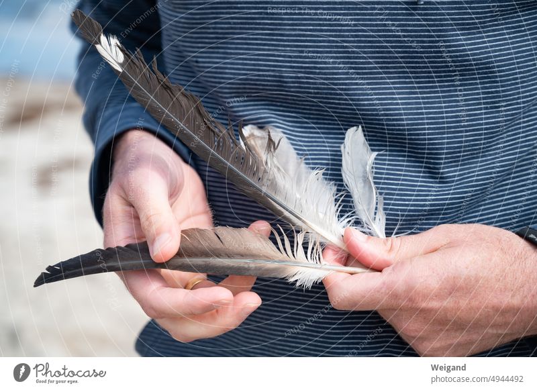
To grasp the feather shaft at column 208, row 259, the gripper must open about 2.9cm.
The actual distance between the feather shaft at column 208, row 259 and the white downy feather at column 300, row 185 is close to 9.0cm.
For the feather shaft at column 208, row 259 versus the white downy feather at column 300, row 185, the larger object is the feather shaft.
